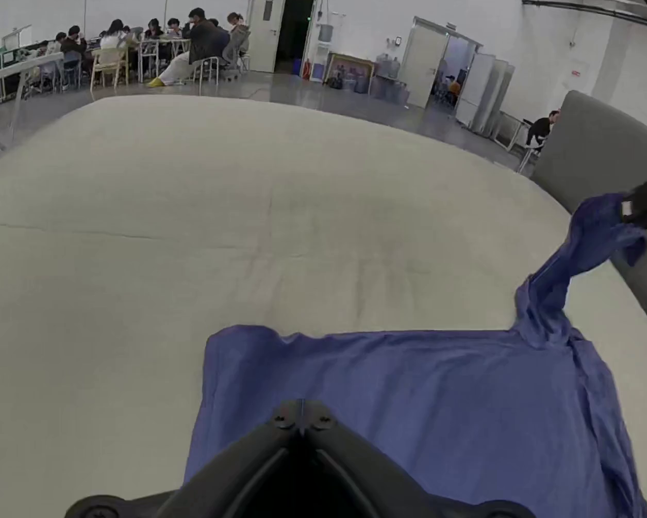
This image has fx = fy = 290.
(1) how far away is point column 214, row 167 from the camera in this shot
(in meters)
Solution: 0.499
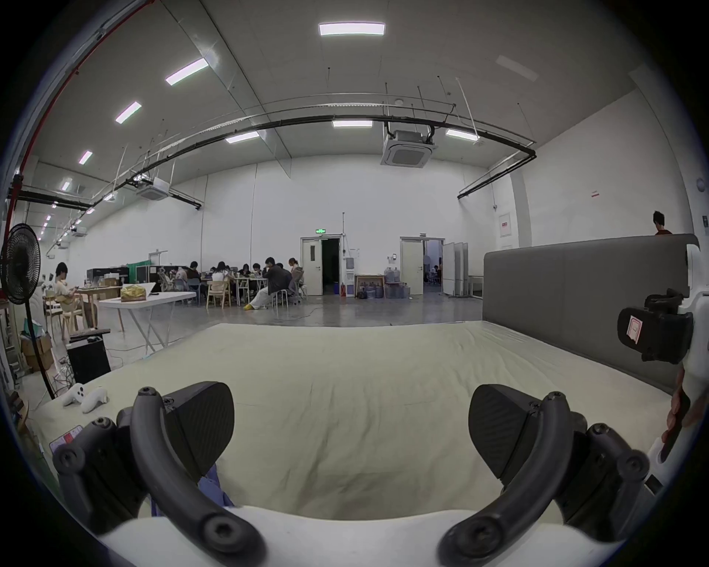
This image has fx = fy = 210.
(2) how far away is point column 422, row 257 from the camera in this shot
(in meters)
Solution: 7.459
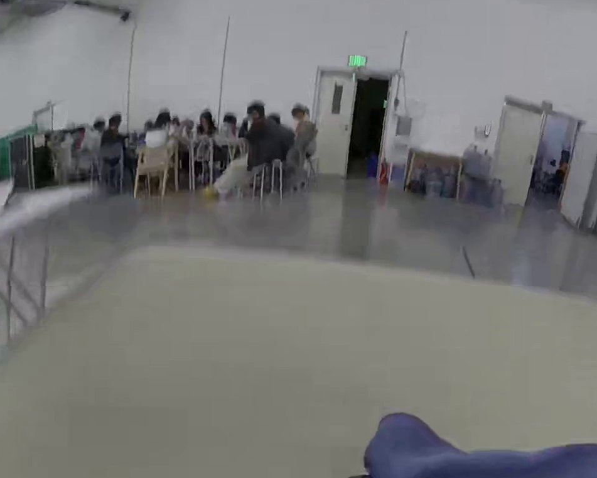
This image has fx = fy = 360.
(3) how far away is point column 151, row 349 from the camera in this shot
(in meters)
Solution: 0.701
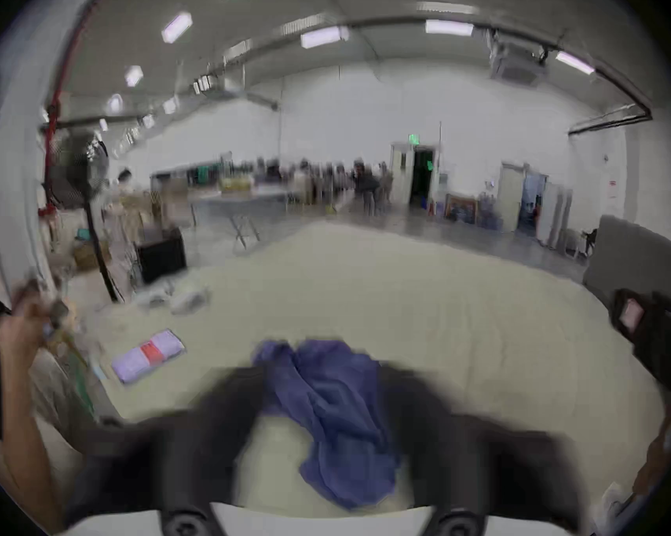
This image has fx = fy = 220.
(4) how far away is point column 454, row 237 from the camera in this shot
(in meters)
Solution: 3.992
